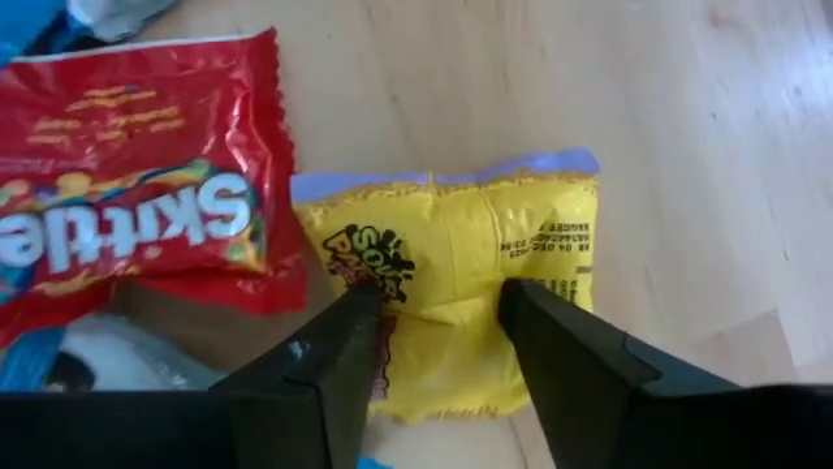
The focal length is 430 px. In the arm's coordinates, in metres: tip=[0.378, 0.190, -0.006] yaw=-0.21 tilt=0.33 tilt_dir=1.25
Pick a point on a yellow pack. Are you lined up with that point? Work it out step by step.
Yellow pack: at (454, 282)
Spot straight below the gripper: (454, 303)
Offset right in the image: about -0.001 m
Offset up in the image: about 0.007 m
Image right, in the arm's axes = (cos(yaw), sin(yaw)) = (cos(-0.21), sin(-0.21)) = (0.978, -0.208)
Image up, in the arm's axes = (-sin(yaw), cos(yaw)) = (0.208, 0.978)
Move = offset right * image right + offset up * image up = -0.001 * (0.978, -0.208) + 0.007 * (0.208, 0.978) = (0.000, 0.007) m
Target = tip + move = (0.378, 0.190) + (0.000, 0.007) = (0.378, 0.197) m
Distance to move = sqrt(0.000^2 + 0.007^2) = 0.007 m
Lined up (within 0.02 m)? 0.007 < 0.02, so yes
